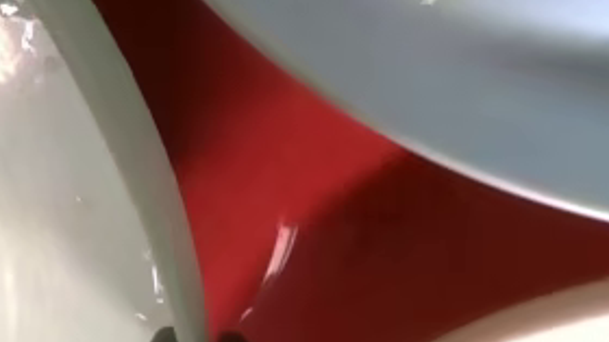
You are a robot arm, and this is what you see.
What's the camera depth reading for point (536,188)?
9.0 centimeters.
how far is it point (536,188) to point (118,112)
5.8 centimeters.
depth from camera for point (129,295)
11.2 centimeters.
Quick check: how far is point (129,295) from point (425,94)?
5.5 centimeters.
i need the depth for point (118,112)
10.4 centimeters.
